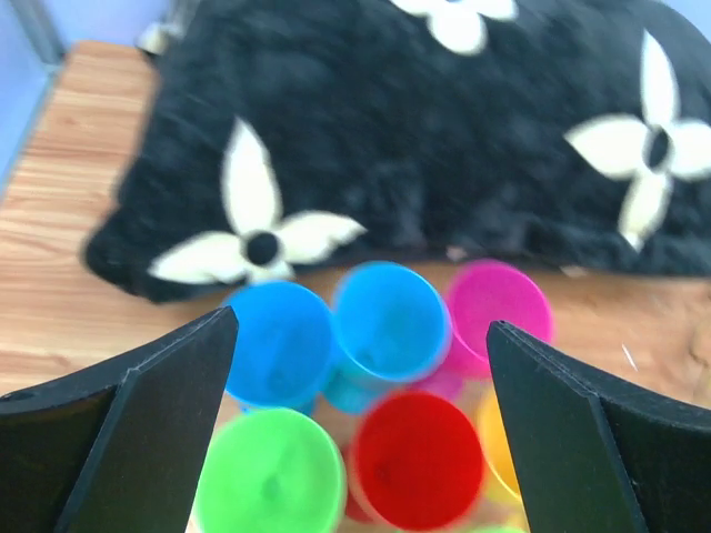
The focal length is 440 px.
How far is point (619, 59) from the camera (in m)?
0.364
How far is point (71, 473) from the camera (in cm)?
6.7
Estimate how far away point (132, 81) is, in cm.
57.9
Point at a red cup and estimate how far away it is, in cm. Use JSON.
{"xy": [413, 455], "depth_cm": 33.7}
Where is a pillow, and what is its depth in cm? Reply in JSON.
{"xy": [322, 133], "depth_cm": 33.2}
